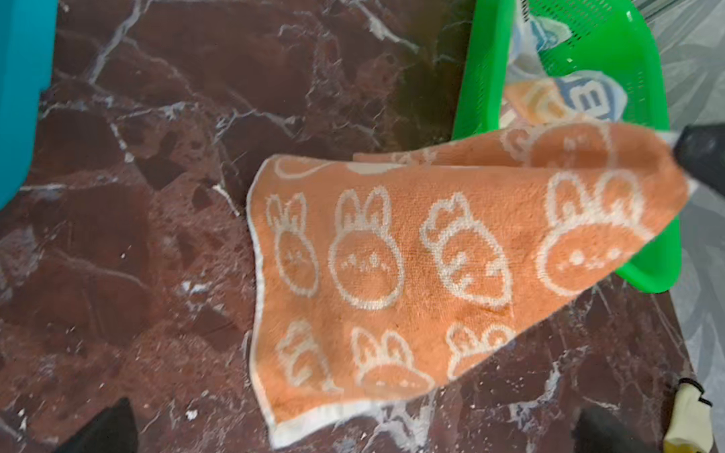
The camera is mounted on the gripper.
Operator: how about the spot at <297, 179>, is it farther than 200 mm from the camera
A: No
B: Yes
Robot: B
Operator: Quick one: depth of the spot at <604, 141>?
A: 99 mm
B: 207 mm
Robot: B
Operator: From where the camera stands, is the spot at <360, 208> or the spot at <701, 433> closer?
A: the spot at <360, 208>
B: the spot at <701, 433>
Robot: A
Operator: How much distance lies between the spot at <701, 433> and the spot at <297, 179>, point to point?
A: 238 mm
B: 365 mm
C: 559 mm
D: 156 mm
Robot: C
